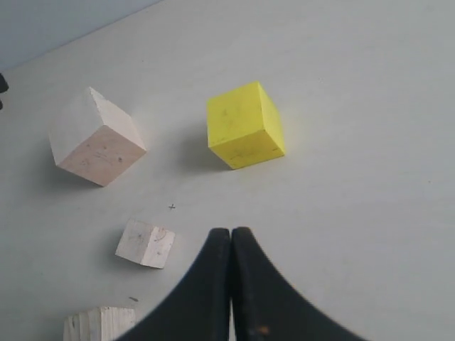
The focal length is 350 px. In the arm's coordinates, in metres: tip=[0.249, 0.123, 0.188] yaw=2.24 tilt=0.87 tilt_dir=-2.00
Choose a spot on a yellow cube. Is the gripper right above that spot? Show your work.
Yellow cube: pixel (244, 123)
Going straight down, the gripper lands at: (341, 284)
Offset right in the image ≈ -0.066 m
Offset up in the image ≈ 0.144 m
Image right, in the arm's axes = (cos(yaw), sin(yaw)) = (cos(2.24), sin(2.24)) = (-0.620, 0.784)
Image up, in the arm's axes = (-sin(yaw), cos(yaw)) = (-0.784, -0.620)
Move = offset right × image right + offset up × image up = -0.066 × (-0.620, 0.784) + 0.144 × (-0.784, -0.620) = (-0.072, -0.141) m
Goal = tip + move = (0.249, 0.123) + (-0.072, -0.141) = (0.177, -0.018) m
Distance to move = √((-0.072)² + (-0.141)²) = 0.158 m
Lined up (within 0.02 m)? 0.158 ≥ 0.02, so no
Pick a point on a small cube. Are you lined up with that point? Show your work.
Small cube: pixel (146, 244)
Going straight down, the gripper lands at: (341, 284)
Offset right in the image ≈ -0.182 m
Offset up in the image ≈ 0.039 m
Image right, in the arm's axes = (cos(yaw), sin(yaw)) = (cos(2.24), sin(2.24)) = (-0.620, 0.784)
Image up, in the arm's axes = (-sin(yaw), cos(yaw)) = (-0.784, -0.620)
Move = offset right × image right + offset up × image up = -0.182 × (-0.620, 0.784) + 0.039 × (-0.784, -0.620) = (0.082, -0.167) m
Goal = tip + move = (0.249, 0.123) + (0.082, -0.167) = (0.331, -0.044) m
Distance to move = √(0.082² + (-0.167)²) = 0.186 m
Lined up (within 0.02 m)? 0.186 ≥ 0.02, so no
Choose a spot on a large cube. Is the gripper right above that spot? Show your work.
Large cube: pixel (95, 140)
Going straight down, the gripper lands at: (341, 284)
Offset right in the image ≈ -0.254 m
Offset up in the image ≈ 0.160 m
Image right, in the arm's axes = (cos(yaw), sin(yaw)) = (cos(2.24), sin(2.24)) = (-0.620, 0.784)
Image up, in the arm's axes = (-sin(yaw), cos(yaw)) = (-0.784, -0.620)
Move = offset right × image right + offset up × image up = -0.254 × (-0.620, 0.784) + 0.160 × (-0.784, -0.620) = (0.032, -0.298) m
Goal = tip + move = (0.249, 0.123) + (0.032, -0.298) = (0.281, -0.175) m
Distance to move = √(0.032² + (-0.298)²) = 0.300 m
Lined up (within 0.02 m)? 0.300 ≥ 0.02, so no
